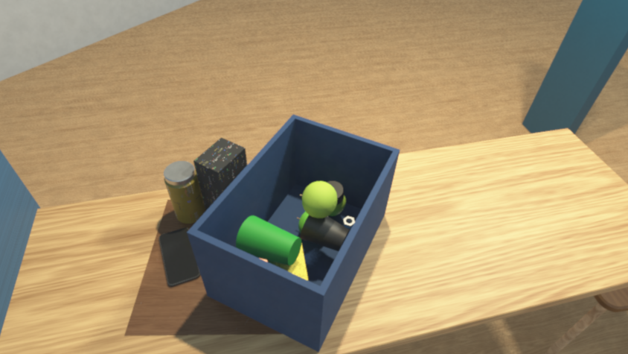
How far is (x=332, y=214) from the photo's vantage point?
0.947 m

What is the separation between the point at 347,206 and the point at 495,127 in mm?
1865

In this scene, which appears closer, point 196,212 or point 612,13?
point 196,212

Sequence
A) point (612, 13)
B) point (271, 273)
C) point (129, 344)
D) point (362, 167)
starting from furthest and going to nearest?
point (612, 13) > point (362, 167) > point (129, 344) > point (271, 273)

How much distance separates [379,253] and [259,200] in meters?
0.304

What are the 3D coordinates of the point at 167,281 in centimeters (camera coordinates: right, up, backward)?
(-31.0, -22.1, -87.1)

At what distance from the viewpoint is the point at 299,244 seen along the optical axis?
75.1 cm

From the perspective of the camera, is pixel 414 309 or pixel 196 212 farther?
pixel 196 212

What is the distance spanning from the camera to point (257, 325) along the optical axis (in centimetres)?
81.6

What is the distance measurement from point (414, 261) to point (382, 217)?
0.134m

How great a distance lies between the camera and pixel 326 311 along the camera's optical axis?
69.8cm

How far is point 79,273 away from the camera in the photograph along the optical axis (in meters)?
0.890

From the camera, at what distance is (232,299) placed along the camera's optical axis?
0.808 metres

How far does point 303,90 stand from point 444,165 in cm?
174.9

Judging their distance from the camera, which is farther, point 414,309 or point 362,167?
point 362,167

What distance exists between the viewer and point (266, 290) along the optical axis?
70.6 centimetres

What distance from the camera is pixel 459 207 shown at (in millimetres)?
1047

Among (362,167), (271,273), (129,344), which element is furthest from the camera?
(362,167)

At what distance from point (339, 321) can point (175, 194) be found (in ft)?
1.470

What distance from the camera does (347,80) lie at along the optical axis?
2857 millimetres

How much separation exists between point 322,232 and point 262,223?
0.466 feet

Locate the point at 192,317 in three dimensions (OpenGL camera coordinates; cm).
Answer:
(-24.4, -28.2, -82.4)

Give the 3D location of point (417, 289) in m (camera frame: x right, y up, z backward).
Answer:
(0.224, -0.244, -0.880)
